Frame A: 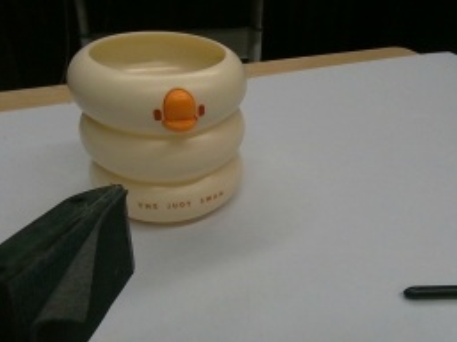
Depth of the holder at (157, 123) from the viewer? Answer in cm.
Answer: 20.9
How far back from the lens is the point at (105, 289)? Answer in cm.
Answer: 8.0
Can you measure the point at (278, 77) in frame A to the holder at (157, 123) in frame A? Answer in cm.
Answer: 31.2
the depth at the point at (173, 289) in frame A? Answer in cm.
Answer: 21.3
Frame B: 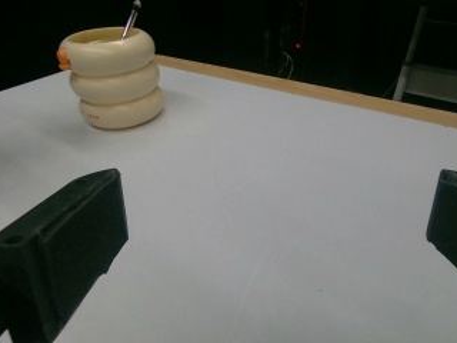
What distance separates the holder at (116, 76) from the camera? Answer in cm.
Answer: 34.4
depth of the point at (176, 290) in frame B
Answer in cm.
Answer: 20.1
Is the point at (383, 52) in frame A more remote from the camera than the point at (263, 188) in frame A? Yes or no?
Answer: yes
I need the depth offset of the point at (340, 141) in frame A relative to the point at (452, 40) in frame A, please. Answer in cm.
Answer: -87.9
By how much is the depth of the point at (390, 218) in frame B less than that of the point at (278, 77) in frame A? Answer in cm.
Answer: 25.1
